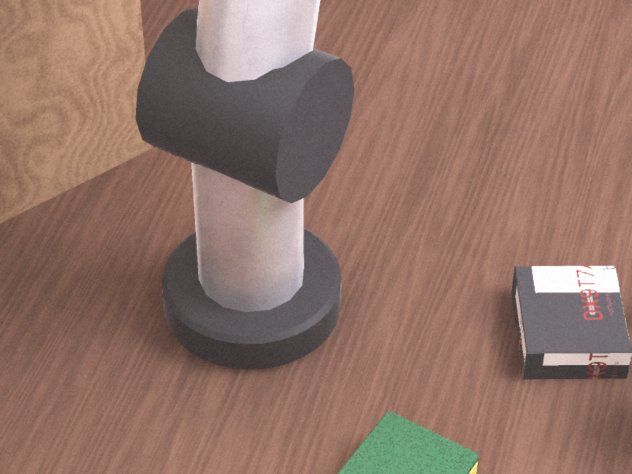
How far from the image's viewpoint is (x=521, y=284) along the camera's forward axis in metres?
1.23

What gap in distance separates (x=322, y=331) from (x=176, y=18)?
10.17 inches

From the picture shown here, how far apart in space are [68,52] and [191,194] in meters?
0.16

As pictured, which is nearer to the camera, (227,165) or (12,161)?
(227,165)

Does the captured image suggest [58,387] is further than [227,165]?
Yes

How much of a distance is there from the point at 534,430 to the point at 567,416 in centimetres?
2.8

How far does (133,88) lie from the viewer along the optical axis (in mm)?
1325

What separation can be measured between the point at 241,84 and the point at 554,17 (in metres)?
0.53

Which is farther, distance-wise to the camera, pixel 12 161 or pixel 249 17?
pixel 12 161

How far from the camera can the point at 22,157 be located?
1289 mm

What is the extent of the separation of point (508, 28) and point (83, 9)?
17.07 inches

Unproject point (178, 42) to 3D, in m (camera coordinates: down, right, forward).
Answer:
(-0.127, -0.090, 1.085)

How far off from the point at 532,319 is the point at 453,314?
0.224 feet

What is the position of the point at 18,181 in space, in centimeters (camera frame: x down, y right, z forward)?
(-4.4, -23.3, 130.0)

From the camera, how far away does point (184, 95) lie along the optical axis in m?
1.08

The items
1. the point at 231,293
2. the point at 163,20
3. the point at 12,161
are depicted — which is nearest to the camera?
the point at 231,293

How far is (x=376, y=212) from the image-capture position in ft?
4.34

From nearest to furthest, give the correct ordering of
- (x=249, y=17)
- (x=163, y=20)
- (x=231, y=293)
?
(x=249, y=17), (x=231, y=293), (x=163, y=20)

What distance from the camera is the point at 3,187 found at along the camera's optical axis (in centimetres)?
129.4

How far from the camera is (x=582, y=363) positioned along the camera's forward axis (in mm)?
1185

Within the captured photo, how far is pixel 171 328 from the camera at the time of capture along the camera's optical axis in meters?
1.22

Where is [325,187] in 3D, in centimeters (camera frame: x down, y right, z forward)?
(-4.0, 0.8, 134.5)

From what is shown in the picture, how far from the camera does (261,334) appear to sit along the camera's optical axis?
46.48 inches
